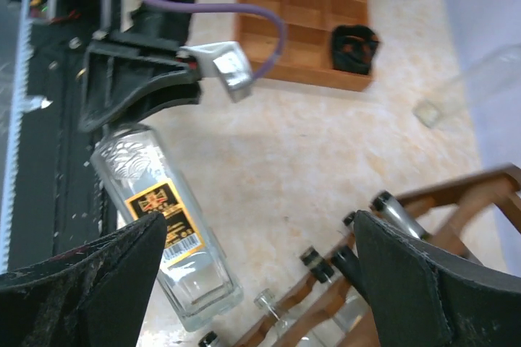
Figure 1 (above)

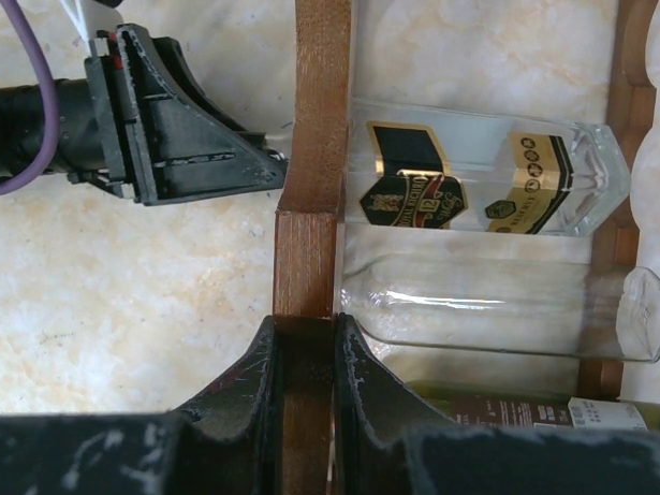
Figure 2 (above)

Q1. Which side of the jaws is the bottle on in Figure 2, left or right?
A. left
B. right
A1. B

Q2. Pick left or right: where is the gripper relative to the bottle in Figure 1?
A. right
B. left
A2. A

